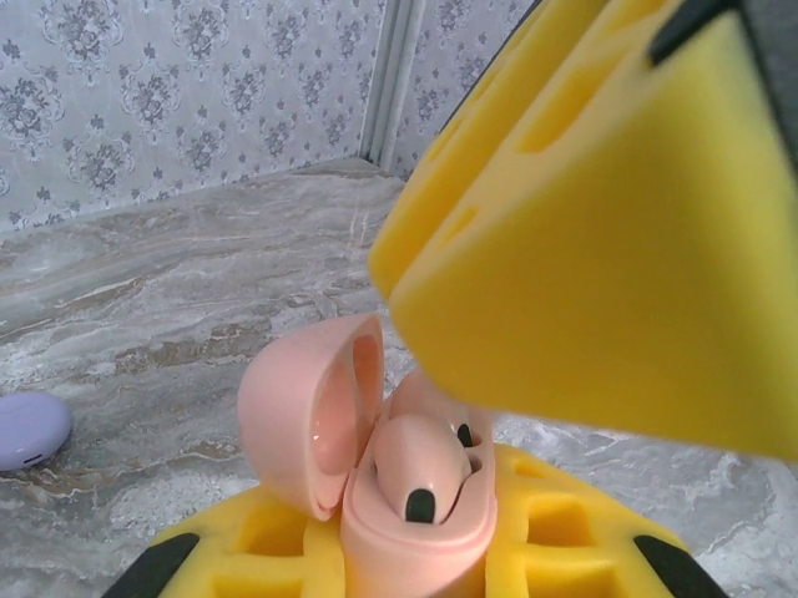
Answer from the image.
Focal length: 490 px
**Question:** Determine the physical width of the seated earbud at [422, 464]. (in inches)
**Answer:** The seated earbud at [422, 464]: about 0.5 in.

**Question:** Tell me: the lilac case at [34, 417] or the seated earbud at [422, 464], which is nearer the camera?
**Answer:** The seated earbud is closest.

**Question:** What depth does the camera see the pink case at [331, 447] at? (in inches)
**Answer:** The pink case at [331, 447] sits about 2.6 in away.

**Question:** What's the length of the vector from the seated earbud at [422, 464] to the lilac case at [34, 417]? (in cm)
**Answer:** approx 31.3 cm

